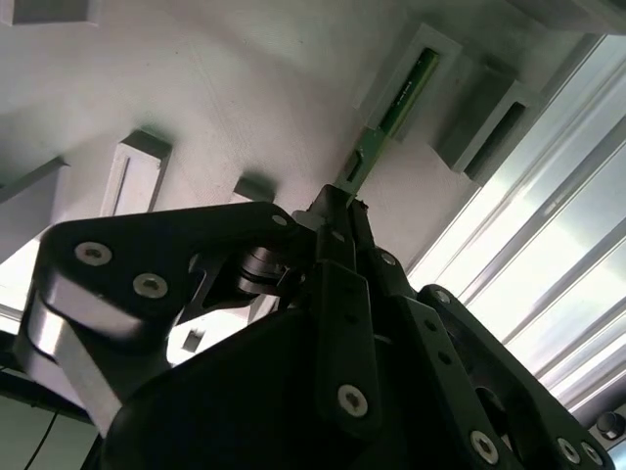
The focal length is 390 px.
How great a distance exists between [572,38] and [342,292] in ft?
0.45

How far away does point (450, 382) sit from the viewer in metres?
0.08

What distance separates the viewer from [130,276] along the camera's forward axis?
71 mm

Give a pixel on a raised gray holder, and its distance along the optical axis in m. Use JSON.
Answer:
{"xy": [442, 59], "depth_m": 0.122}

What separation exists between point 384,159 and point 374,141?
0.01 metres

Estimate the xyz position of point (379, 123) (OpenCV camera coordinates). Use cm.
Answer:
(2.4, -3.9, 13.7)

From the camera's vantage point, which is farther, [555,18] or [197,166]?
[197,166]

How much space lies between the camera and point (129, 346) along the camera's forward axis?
6.7cm

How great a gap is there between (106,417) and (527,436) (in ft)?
0.28

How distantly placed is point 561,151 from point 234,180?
0.14 meters

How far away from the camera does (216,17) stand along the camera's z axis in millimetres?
136

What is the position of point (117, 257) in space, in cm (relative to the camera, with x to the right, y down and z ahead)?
(-3.7, 0.5, 7.4)

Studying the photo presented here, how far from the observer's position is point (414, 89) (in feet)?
0.42

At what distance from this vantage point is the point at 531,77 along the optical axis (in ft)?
0.49

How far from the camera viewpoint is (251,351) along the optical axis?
0.237ft

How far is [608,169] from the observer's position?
172 millimetres

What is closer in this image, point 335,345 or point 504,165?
point 335,345

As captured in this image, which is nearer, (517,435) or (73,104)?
(517,435)
